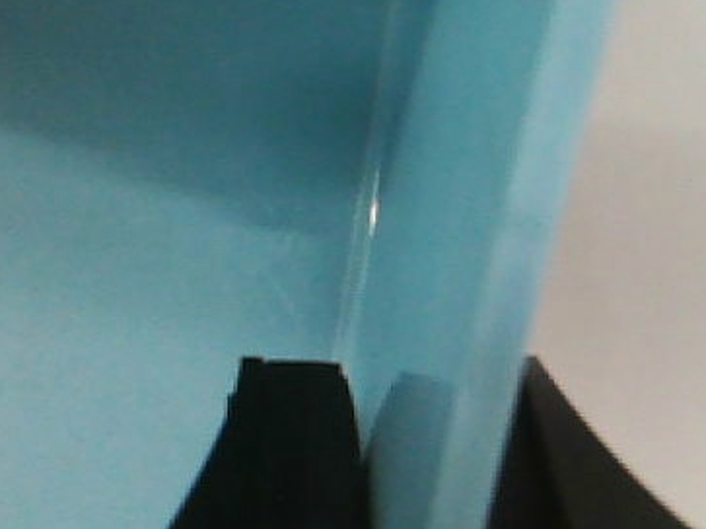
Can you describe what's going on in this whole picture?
It is a blurry close-up of a smooth blue object with a raised edge, seen from just above it. Two dark gripper fingers sit on either side of that edge at the bottom, and a shadow falls across the blue surface at the upper left. A plain pale surface shows on the right.

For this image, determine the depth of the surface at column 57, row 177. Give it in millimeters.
168

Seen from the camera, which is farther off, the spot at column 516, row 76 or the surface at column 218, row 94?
surface at column 218, row 94

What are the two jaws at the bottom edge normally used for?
Gripping and holding objects

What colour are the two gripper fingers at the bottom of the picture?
Black

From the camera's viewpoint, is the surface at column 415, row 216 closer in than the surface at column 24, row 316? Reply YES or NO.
YES.

